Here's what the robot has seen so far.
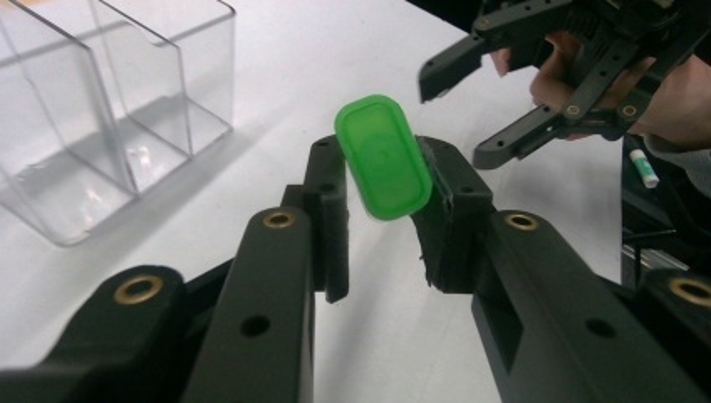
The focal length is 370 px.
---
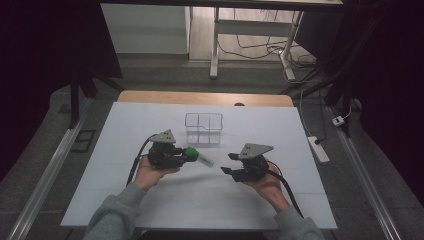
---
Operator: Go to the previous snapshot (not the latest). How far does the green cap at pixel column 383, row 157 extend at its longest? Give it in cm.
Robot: 3.1
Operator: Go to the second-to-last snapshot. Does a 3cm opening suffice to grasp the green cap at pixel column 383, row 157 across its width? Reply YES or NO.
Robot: YES.
